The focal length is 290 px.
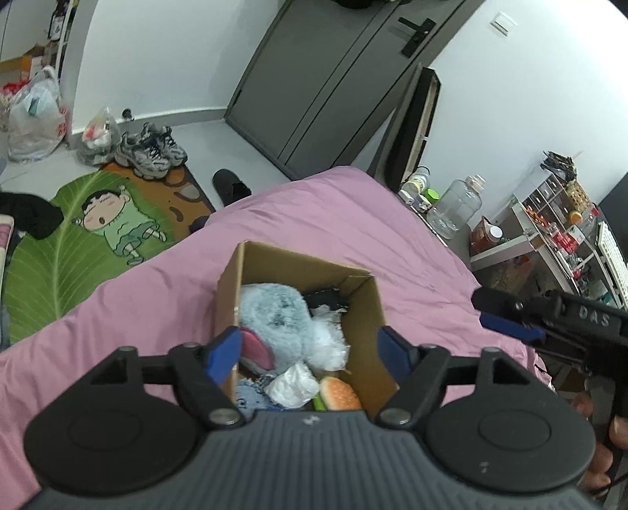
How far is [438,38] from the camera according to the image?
0.829 metres

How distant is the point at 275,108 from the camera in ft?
4.384

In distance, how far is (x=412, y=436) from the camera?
5.2cm

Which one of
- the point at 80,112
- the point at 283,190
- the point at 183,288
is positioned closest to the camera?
the point at 183,288

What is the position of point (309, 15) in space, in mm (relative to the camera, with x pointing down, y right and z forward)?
(-1170, -4, 1017)

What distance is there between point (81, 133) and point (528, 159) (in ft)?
5.714

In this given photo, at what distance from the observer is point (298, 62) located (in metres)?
1.165

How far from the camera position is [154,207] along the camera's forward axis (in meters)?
0.892

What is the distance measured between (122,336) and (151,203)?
2.646ft

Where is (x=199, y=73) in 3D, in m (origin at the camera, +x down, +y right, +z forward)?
(-0.885, -0.516, 1.083)

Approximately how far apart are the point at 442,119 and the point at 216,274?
1107 mm

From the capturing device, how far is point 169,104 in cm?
110.0

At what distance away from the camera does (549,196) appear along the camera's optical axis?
77.0cm

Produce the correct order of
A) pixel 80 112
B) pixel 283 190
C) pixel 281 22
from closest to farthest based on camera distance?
pixel 283 190, pixel 80 112, pixel 281 22

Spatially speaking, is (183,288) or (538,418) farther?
(183,288)

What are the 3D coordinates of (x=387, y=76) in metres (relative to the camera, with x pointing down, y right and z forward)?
(-0.783, 0.327, 1.016)

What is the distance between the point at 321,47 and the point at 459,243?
1046mm

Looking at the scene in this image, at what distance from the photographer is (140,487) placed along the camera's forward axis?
0.034 meters

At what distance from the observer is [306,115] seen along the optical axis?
4.200 ft

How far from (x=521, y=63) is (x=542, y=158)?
0.400 meters

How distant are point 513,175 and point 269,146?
1.182 meters

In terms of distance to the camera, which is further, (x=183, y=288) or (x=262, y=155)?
(x=262, y=155)

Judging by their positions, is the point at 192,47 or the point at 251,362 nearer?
the point at 251,362
